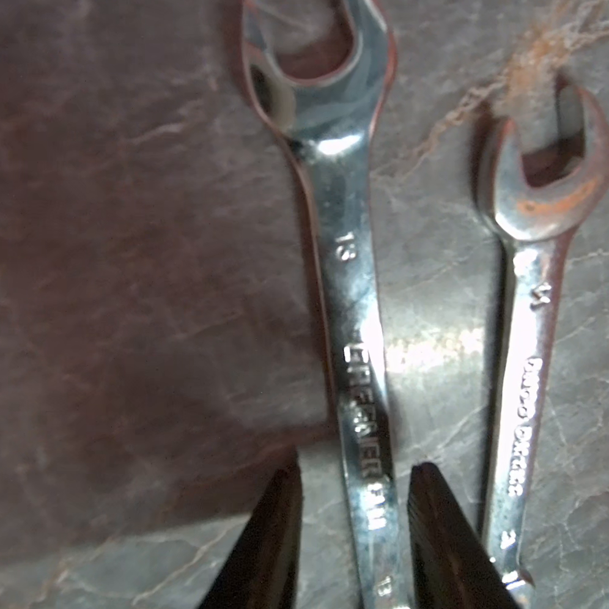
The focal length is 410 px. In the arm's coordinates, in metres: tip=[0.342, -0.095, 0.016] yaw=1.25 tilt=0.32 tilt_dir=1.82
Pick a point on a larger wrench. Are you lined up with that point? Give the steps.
Larger wrench: pixel (348, 268)
Spot straight below the gripper: (353, 475)
Error right in the picture ≈ 0.000 m
Error up in the picture ≈ 0.048 m
Picture right, in the arm's axes = (cos(yaw), sin(yaw)) = (cos(1.25), sin(1.25)) = (0.315, 0.949)
Picture up, in the arm's axes = (-sin(yaw), cos(yaw)) = (-0.949, 0.315)
Move = error right * picture right + error up * picture up = 0.000 * (0.315, 0.949) + 0.048 * (-0.949, 0.315) = (-0.046, 0.015) m
New position = tip + move = (0.342, -0.095) + (-0.046, 0.015) = (0.296, -0.080) m
Distance to move = sqrt((-0.046)^2 + 0.015^2) = 0.048 m
Lined up (within 0.02 m)? 0.048 >= 0.02, so no
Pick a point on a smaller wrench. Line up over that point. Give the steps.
Smaller wrench: pixel (533, 294)
Spot straight below the gripper: (353, 475)
Error right in the picture ≈ 0.042 m
Error up in the picture ≈ 0.039 m
Picture right, in the arm's axes = (cos(yaw), sin(yaw)) = (cos(1.25), sin(1.25)) = (0.315, 0.949)
Picture up, in the arm's axes = (-sin(yaw), cos(yaw)) = (-0.949, 0.315)
Move = error right * picture right + error up * picture up = 0.042 * (0.315, 0.949) + 0.039 * (-0.949, 0.315) = (-0.024, 0.052) m
New position = tip + move = (0.342, -0.095) + (-0.024, 0.052) = (0.318, -0.043) m
Distance to move = sqrt((-0.024)^2 + 0.052^2) = 0.057 m
Lined up before the move (within 0.02 m)? 0.057 >= 0.02, so no
